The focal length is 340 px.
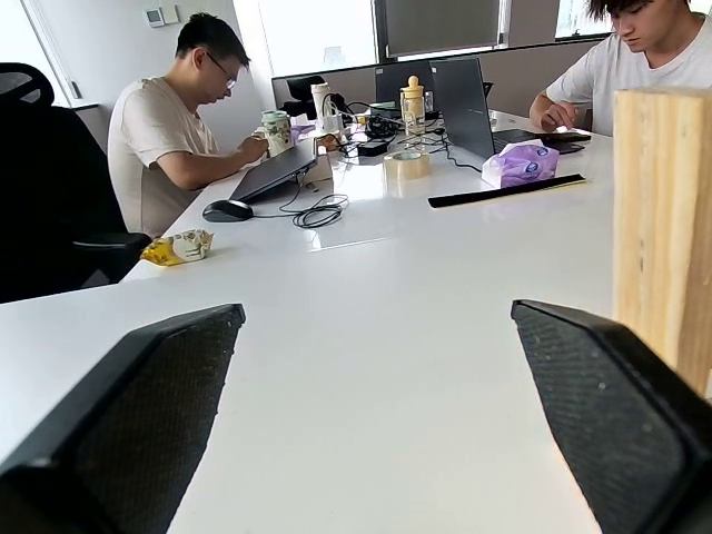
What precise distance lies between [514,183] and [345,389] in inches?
22.40

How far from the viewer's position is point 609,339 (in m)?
0.062

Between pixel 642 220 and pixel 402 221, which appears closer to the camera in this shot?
pixel 642 220

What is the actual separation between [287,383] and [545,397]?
0.272 metres

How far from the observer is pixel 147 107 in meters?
0.907

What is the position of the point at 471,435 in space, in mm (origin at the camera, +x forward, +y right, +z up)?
(260, 80, -113)

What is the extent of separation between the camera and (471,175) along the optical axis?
0.779 meters

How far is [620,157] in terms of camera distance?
0.442 feet

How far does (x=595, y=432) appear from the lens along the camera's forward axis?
0.062m

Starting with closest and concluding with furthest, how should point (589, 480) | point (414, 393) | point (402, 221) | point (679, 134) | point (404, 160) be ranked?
point (589, 480) < point (679, 134) < point (414, 393) < point (402, 221) < point (404, 160)

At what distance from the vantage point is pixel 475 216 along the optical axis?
0.598 m

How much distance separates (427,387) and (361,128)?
1.258 m

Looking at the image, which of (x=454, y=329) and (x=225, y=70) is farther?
(x=225, y=70)

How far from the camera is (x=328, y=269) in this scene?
49.6cm

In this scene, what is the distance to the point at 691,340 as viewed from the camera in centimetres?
13.7

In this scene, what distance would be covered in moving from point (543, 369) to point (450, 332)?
0.285m

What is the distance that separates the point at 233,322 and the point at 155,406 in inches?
1.33

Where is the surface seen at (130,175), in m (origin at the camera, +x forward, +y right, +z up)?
(0.955, -0.669, 0.322)

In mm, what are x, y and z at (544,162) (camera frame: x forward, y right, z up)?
(657, 344, 245)

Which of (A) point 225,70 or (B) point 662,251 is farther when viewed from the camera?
(A) point 225,70

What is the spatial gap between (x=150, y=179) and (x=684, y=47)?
1.446m

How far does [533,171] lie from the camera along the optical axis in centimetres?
66.0

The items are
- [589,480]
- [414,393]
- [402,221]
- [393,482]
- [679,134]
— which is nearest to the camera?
[589,480]
